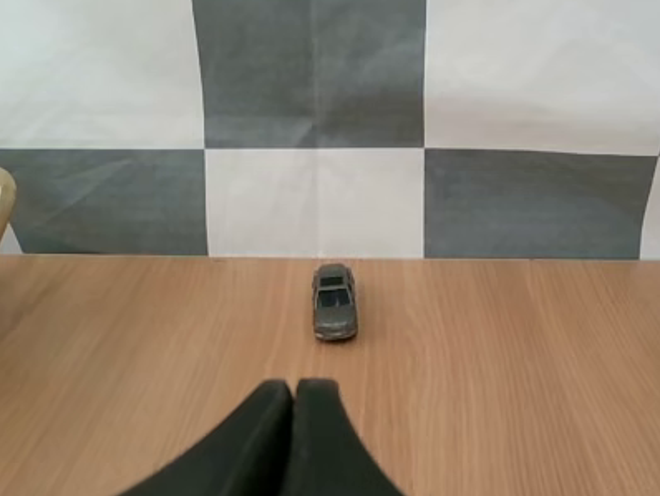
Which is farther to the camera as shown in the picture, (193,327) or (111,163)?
(111,163)

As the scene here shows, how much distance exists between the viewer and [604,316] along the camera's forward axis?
1.293 feet

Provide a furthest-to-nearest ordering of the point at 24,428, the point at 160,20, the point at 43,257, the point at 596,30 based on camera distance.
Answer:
1. the point at 43,257
2. the point at 160,20
3. the point at 596,30
4. the point at 24,428

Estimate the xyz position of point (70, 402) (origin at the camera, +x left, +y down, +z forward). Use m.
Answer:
(0.134, 0.080, 0.342)

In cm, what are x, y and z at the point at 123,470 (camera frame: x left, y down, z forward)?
(9.4, 10.1, 30.0)

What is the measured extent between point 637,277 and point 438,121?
0.174 meters

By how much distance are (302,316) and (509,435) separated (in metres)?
0.149

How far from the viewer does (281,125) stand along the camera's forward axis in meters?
0.451

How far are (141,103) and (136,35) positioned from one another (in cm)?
4.6

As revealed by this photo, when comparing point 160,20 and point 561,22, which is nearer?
point 561,22

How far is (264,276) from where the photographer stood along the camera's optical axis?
45.0 centimetres

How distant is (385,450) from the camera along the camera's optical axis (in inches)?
12.02

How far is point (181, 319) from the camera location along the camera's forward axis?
0.405m

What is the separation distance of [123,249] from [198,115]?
0.114 metres

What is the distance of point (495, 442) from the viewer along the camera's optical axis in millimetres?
307

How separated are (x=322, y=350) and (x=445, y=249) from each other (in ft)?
0.452

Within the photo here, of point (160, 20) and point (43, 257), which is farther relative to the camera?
point (43, 257)

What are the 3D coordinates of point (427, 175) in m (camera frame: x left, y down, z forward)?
(-0.069, -0.052, 0.451)

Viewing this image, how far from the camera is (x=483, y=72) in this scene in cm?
41.4

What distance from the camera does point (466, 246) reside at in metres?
0.461

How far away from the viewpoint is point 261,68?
438 millimetres

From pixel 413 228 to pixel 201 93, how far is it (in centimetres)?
17.6

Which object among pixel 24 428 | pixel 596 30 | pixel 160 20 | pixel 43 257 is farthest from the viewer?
pixel 43 257
